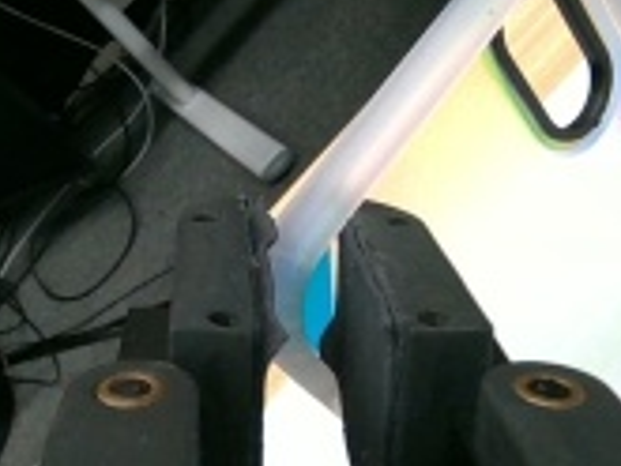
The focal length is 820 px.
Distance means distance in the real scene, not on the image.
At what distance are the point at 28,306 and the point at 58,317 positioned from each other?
0.359 feet

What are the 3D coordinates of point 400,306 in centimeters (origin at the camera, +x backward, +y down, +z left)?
(-8.3, 0.7, -0.9)

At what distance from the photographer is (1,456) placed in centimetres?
136.5

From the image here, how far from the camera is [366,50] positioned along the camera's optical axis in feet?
4.762

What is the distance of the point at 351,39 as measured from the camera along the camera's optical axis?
1499 millimetres

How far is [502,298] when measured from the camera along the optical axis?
5.69 inches

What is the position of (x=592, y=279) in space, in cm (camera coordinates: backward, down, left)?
(-15.0, 0.9, -5.0)

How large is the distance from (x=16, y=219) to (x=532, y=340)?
174.9cm

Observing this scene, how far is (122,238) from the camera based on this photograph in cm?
153.1

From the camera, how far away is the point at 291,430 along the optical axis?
27.4 cm

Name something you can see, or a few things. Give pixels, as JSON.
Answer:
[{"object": "case", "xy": [592, 216]}]

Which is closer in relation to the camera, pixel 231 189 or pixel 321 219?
pixel 321 219

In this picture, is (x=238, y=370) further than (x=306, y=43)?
No

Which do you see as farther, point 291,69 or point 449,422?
point 291,69

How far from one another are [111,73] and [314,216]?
1.772m

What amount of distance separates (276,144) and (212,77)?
14.15 inches

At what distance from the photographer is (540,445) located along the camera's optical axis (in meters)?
0.068

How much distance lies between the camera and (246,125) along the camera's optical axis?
1.474 meters
